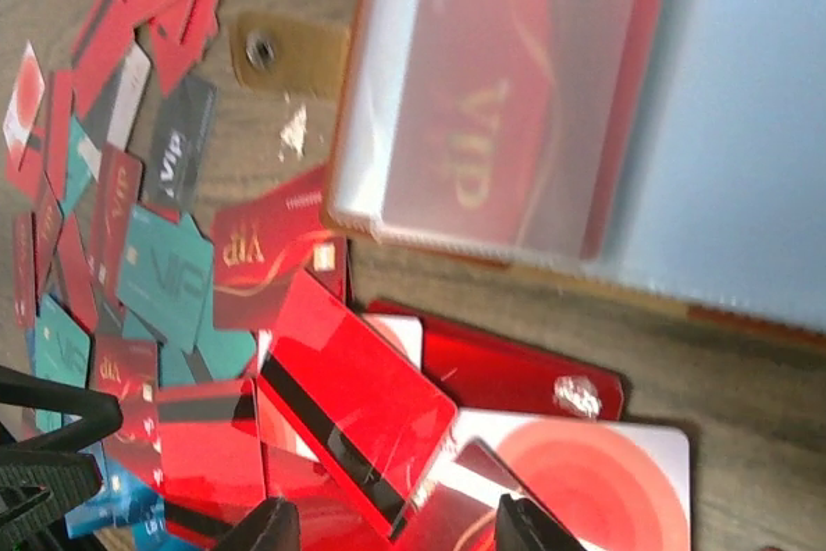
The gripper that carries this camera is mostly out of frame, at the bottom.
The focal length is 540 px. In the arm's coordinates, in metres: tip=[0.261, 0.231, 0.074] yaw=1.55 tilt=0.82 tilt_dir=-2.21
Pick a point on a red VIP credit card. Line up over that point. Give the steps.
Red VIP credit card: at (120, 167)
Where the gripper would land: (551, 467)
Gap right in the picture ≈ -0.257 m
Gap up in the picture ≈ 0.129 m
Picture right, in the arm's axes = (cos(yaw), sin(yaw)) = (cos(1.55), sin(1.55)) = (0.021, 1.000)
Picture up, in the arm's axes = (-sin(yaw), cos(yaw)) = (-1.000, 0.021)
Move = gap right × picture right + gap up × picture up = -0.257 × (0.021, 1.000) + 0.129 × (-1.000, 0.021) = (-0.134, -0.254) m
Target = tip + move = (0.261, 0.231) + (-0.134, -0.254) = (0.127, -0.023) m
Distance to move = √((-0.134)² + (-0.254)²) = 0.287 m
Lined up to begin with (within 0.02 m)? 0.287 ≥ 0.02, so no
